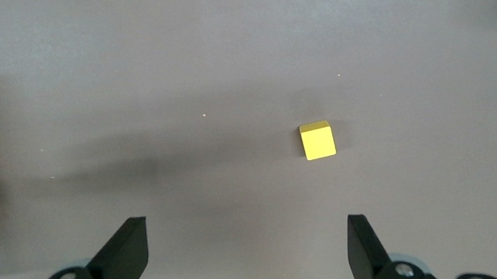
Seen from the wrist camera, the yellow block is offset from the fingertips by 9 cm right.
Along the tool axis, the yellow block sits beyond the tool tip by 39 cm.
